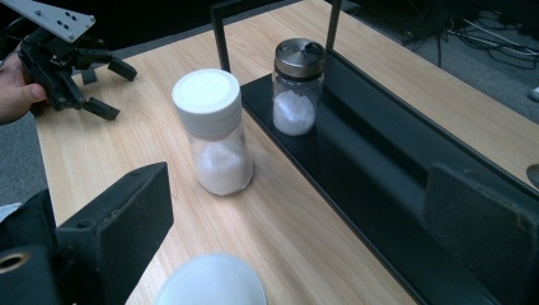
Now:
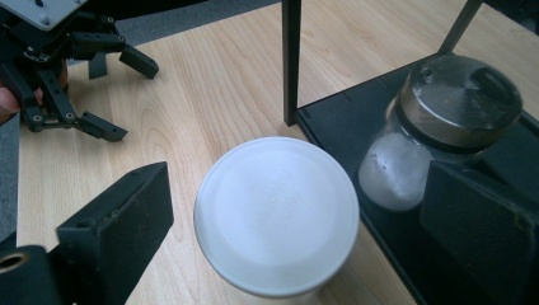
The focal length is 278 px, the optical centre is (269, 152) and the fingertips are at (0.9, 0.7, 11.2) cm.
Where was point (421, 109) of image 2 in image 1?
[283, 61]
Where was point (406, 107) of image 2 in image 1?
[277, 65]
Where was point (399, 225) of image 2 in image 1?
[300, 143]
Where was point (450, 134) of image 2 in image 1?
[297, 70]
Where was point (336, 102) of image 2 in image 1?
[259, 82]
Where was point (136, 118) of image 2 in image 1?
[123, 106]
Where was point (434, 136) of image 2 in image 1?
[292, 74]
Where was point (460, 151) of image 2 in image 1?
[308, 80]
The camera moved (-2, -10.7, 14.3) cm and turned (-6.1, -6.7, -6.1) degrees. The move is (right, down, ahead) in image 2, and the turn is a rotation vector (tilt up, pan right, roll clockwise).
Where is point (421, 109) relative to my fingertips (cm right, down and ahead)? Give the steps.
Same point in image 1: (283, 61)
Lens distortion: small
Corrected for the turn = (283, 61) rotated by (6.1, 6.7, 6.1) degrees = (329, 29)
Parallax in x = 329 - 421 = -92 px
Pixels from centre = 329 - 269 = 60 px
Depth = (focal length · move right - pixels from centre · move ahead) / parallax = (278 · (-2) - 60 · 14.3) / (-92) = (-556 - 858) / (-92) = -1414 / (-92) = 15.4 cm
Right of the camera = (x - centre x) · depth / focal length = (421 - 269) · 15.4 / 278 = 8.4 cm
Down from the camera = (y - centre y) · depth / focal length = (109 - 152) · 15.4 / 278 = -2.4 cm
From the fingertips = (right, down, depth) - fingertips = (8.4, -2.4, 15.4) - (0.9, 0.7, 11.2) = (7.5, -3.1, 4.2) cm
Between the fingers? no
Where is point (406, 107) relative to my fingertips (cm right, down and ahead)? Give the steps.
Same point in image 1: (277, 65)
Lens distortion: small
Corrected for the turn = (277, 65) rotated by (6.1, 6.7, 6.1) degrees = (322, 33)
Parallax in x = 322 - 406 = -84 px
Pixels from centre = 322 - 269 = 53 px
Depth = (focal length · move right - pixels from centre · move ahead) / parallax = (278 · (-2) - 53 · 14.3) / (-84) = (-556 - 757.9) / (-84) = -1313.9 / (-84) = 15.6 cm
Right of the camera = (x - centre x) · depth / focal length = (406 - 269) · 15.6 / 278 = 7.7 cm
Down from the camera = (y - centre y) · depth / focal length = (107 - 152) · 15.6 / 278 = -2.5 cm
From the fingertips = (right, down, depth) - fingertips = (7.7, -2.5, 15.6) - (0.9, 0.7, 11.2) = (6.8, -3.2, 4.4) cm
Between the fingers? no
